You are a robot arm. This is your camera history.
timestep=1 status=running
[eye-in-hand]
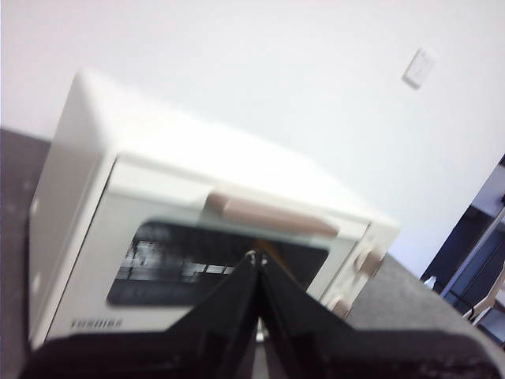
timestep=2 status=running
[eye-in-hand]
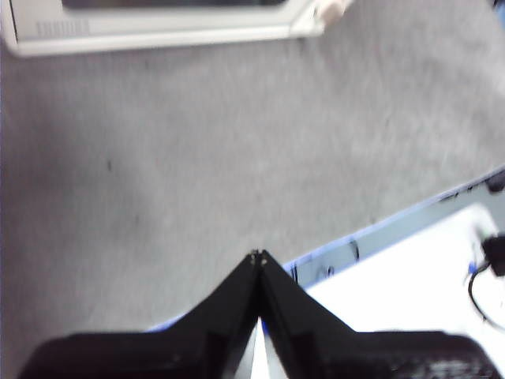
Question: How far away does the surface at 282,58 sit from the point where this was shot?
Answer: Its depth is about 47 centimetres.

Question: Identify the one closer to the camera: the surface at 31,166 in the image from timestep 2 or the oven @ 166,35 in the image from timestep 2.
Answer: The closer one is the surface at 31,166 in the image from timestep 2.

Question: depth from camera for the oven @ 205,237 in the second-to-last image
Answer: Maybe 30 centimetres.

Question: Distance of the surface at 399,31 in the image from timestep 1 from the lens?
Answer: That's 92 centimetres.

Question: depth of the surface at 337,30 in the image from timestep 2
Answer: It's 54 centimetres away.

